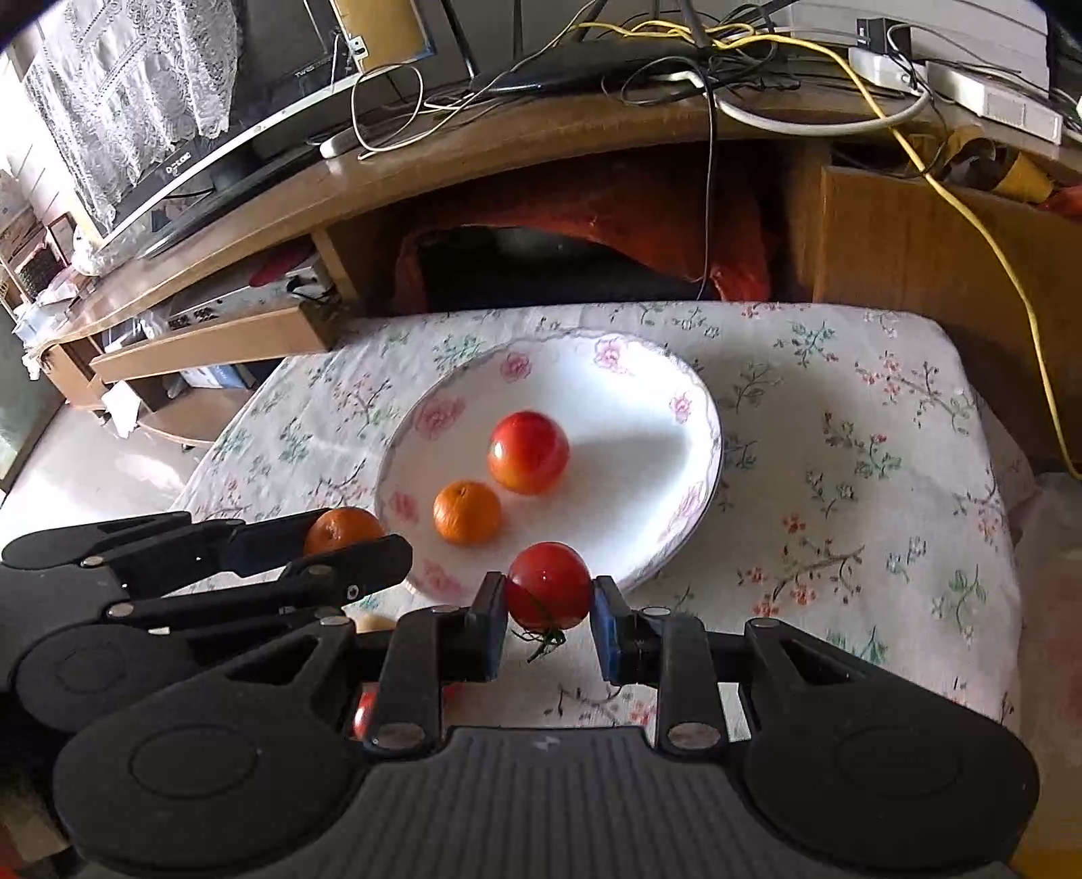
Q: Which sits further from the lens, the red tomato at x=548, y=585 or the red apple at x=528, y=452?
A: The red apple
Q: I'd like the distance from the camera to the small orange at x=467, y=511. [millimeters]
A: 243 mm
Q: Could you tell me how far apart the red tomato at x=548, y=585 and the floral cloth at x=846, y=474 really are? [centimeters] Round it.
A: 18 cm
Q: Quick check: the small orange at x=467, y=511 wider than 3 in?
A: No
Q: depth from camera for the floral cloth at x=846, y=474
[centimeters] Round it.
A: 22 cm
